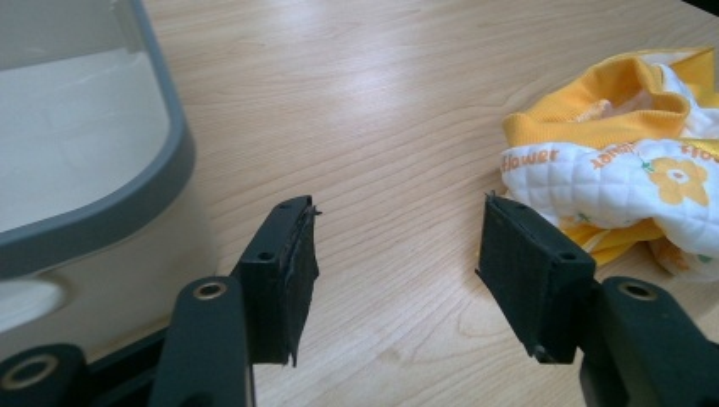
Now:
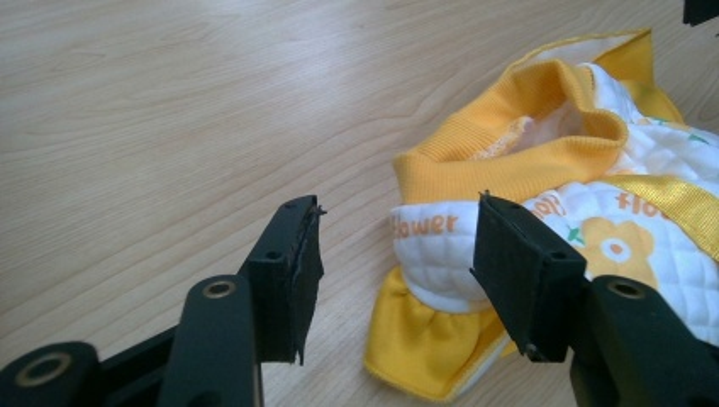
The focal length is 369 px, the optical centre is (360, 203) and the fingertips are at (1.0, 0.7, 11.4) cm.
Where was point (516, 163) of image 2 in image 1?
[599, 125]
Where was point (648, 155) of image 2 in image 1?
[706, 130]
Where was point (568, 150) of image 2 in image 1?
[641, 119]
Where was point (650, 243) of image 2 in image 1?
[704, 174]
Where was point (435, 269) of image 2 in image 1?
[538, 190]
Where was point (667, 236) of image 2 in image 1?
[716, 173]
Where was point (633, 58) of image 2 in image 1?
[696, 69]
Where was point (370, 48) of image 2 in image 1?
[466, 54]
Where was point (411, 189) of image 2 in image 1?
[519, 137]
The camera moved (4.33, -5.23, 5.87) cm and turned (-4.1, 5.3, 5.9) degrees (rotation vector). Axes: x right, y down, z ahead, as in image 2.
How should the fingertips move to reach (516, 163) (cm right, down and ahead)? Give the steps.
Same point in image 1: (599, 125)
Lens distortion: small
Without the rotation = (599, 125) rotated by (4.1, -5.3, -5.9) degrees = (547, 80)
Shift in y = 80 - 163 = -83 px
Pixels from centre = 80 - 203 = -123 px
Depth = (focal length * move down - pixels from centre * move ahead) / shift = (369 * (-5.23) - (-123) * 5.87) / (-83) = (-1929.87 - (-722.01)) / (-83) = -1207.86 / (-83) = 14.6 cm
Right of the camera = (x - centre x) * depth / focal length = (516 - 360) * 14.6 / 369 = 6.2 cm
Down from the camera = (y - centre y) * depth / focal length = (163 - 203) * 14.6 / 369 = -1.6 cm
From the fingertips = (right, down, depth) - fingertips = (6.2, -1.6, 14.6) - (1.0, 0.7, 11.4) = (5.2, -2.3, 3.2) cm
Between the fingers? no
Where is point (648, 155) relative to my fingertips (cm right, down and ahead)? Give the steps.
Same point in image 1: (706, 130)
Lens distortion: small
Without the rotation = (706, 130) rotated by (4.1, -5.3, -5.9) degrees = (643, 77)
Shift in y = 77 - 155 = -78 px
Pixels from centre = 77 - 203 = -126 px
Depth = (focal length * move down - pixels from centre * move ahead) / shift = (369 * (-5.23) - (-126) * 5.87) / (-78) = (-1929.87 - (-739.62)) / (-78) = -1190.25 / (-78) = 15.3 cm
Right of the camera ≈ 12.1 cm
Down from the camera ≈ -2.0 cm
From the fingertips = (right, down, depth) - fingertips = (12.1, -2.0, 15.3) - (1.0, 0.7, 11.4) = (11.1, -2.7, 3.9) cm
Between the fingers? no
